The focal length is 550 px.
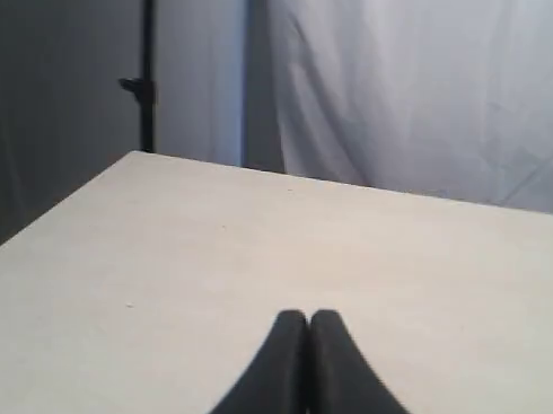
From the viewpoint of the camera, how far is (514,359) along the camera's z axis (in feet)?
1.50

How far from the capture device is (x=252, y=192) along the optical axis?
723 mm

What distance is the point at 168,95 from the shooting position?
108.2 centimetres

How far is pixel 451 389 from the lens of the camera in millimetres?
428

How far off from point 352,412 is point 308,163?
36.24 inches

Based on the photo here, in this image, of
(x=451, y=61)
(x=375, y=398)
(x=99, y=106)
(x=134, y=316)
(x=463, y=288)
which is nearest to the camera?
(x=375, y=398)

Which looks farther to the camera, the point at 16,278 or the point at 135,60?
the point at 135,60

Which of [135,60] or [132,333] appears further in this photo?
[135,60]

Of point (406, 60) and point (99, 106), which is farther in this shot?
point (99, 106)

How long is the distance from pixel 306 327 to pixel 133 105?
3.344ft

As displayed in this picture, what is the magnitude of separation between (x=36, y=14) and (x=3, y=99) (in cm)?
22.8

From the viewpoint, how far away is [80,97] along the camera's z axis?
1119 mm

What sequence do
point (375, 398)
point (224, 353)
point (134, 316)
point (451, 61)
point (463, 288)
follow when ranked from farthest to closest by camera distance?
1. point (451, 61)
2. point (463, 288)
3. point (134, 316)
4. point (224, 353)
5. point (375, 398)

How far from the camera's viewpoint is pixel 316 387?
0.09 meters

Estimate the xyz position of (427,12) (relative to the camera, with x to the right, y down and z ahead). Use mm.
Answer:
(208, -268, 758)

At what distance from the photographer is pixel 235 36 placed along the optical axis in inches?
39.15

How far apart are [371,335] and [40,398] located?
0.27 metres

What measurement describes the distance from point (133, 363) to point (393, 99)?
0.56 metres

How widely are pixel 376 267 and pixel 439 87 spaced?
351 millimetres

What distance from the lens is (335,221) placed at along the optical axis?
65.8 centimetres

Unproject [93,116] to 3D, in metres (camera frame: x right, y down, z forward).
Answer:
(-0.362, -0.179, 1.125)

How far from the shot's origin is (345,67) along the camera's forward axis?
86.0cm

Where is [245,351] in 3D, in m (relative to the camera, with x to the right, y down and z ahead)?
(-0.026, 0.120, 0.466)
